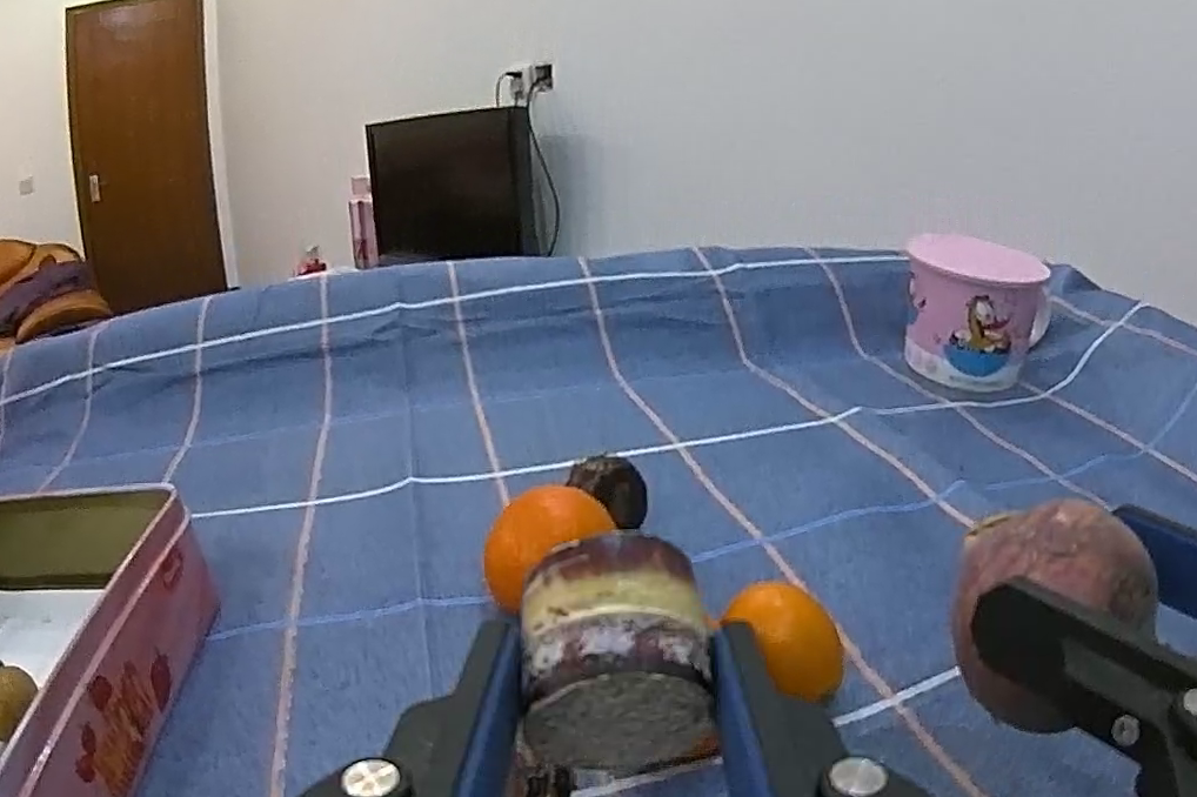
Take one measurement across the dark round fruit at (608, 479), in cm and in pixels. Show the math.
True span ~ 3.2 cm
Edges: (584, 459), (646, 513)
Span in the image = sqrt((646 - 584)**2 + (513 - 459)**2) = 82 px
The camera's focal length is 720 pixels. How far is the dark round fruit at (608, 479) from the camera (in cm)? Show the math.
Depth = focal length * true span / span in the image = 720 * 3.2 / 82 = 28.1 cm
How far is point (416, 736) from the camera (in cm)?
9.1
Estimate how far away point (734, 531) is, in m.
0.285
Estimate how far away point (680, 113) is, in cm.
137.9
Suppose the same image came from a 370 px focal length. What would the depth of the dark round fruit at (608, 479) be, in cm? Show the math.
Depth = focal length * true span / span in the image = 370 * 3.2 / 82 = 14.4 cm
